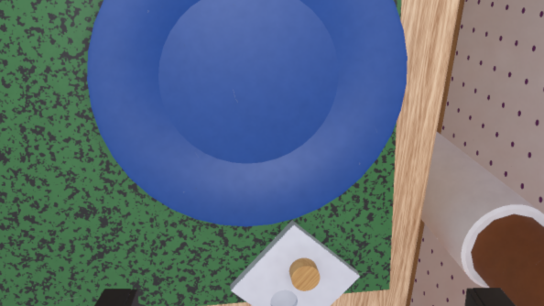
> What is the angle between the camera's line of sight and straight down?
21 degrees.
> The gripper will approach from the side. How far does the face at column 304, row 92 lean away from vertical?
90 degrees.
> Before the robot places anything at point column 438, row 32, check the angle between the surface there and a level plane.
0 degrees.
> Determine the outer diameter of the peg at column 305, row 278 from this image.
3 cm.
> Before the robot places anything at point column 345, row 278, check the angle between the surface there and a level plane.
0 degrees.
